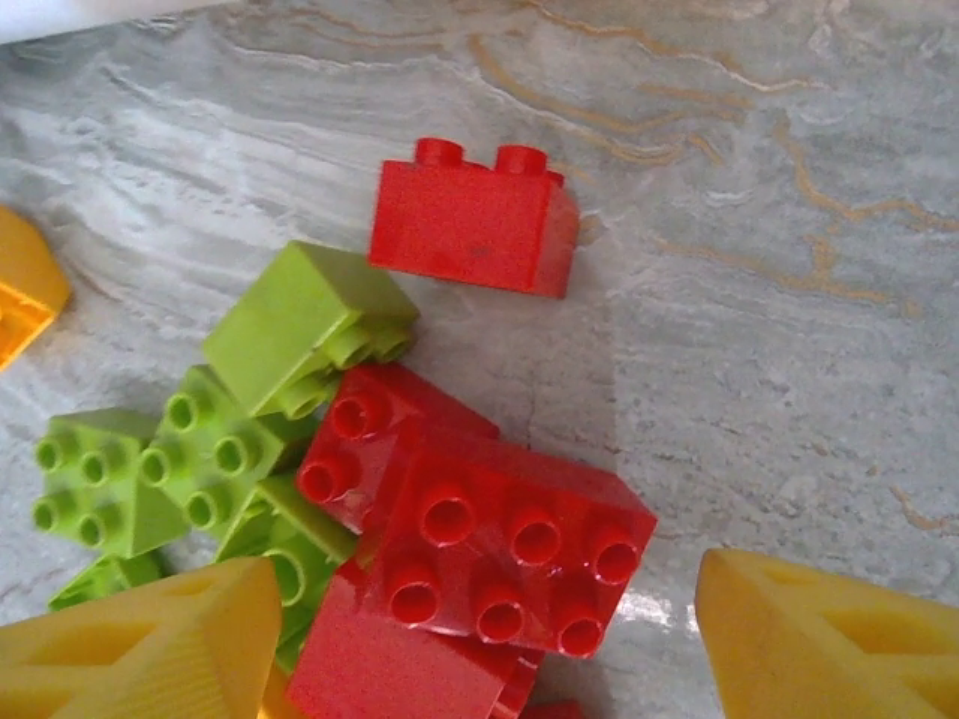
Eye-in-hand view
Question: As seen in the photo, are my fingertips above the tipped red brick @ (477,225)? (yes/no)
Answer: no

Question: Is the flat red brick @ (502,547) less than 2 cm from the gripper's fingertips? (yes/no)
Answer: yes

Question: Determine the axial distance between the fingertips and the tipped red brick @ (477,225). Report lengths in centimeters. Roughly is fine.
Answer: 3 cm

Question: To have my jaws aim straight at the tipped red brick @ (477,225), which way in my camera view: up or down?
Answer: up

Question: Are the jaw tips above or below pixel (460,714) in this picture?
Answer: above

